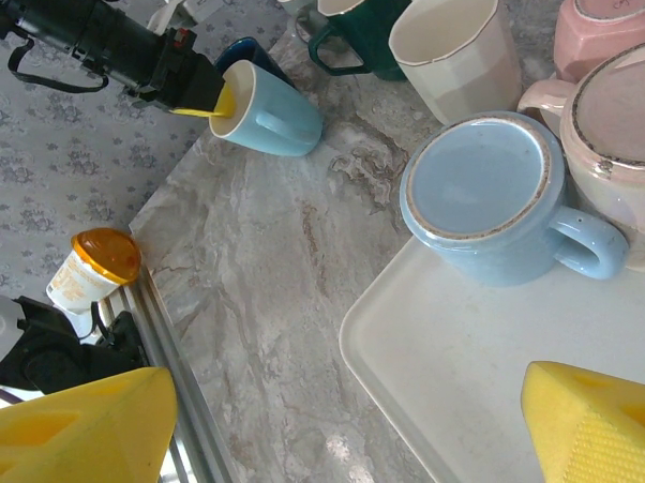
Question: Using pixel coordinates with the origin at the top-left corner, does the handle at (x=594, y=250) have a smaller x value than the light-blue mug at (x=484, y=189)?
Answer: No

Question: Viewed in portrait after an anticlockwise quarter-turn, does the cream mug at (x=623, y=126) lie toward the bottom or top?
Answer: Top

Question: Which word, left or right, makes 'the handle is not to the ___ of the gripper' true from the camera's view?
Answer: Left

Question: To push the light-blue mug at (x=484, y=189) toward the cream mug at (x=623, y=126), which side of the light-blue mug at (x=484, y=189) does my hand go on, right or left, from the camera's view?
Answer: Left

